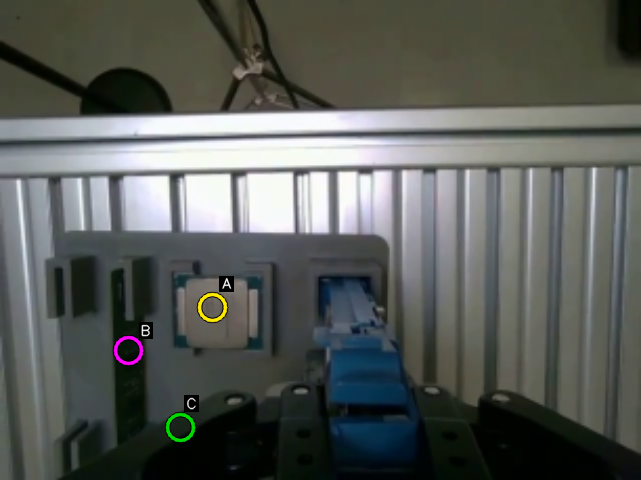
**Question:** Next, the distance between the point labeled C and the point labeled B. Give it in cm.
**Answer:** 17.5 centimeters

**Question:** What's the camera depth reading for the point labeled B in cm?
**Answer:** 23.5 centimeters

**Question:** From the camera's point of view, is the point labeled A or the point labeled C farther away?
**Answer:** the point labeled A

